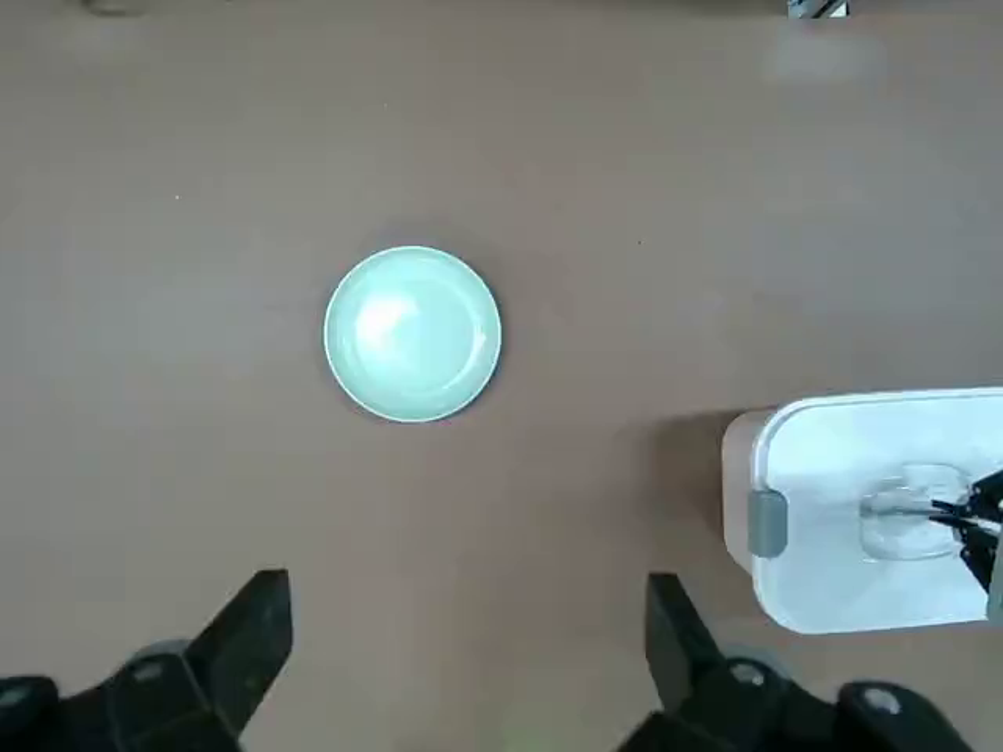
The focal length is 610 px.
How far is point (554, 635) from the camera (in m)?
0.745
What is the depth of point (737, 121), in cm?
73.4
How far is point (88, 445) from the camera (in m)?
0.698
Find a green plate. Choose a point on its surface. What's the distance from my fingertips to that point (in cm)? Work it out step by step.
Where the fingertips would meet: at (472, 581), depth ≈ 15.6 cm
Green plate: at (412, 321), depth ≈ 71.0 cm
Forward = object depth - fingertip depth = 71.0 - 15.6 = 55.4 cm
Right of the fingertips ≈ -9.8 cm
Down from the fingertips ≈ -12.4 cm
Distance = sqrt(forward^2 + right^2 + down^2) = sqrt(55.4^2 + (-9.8)^2 + (-12.4)^2) = 57.6 cm
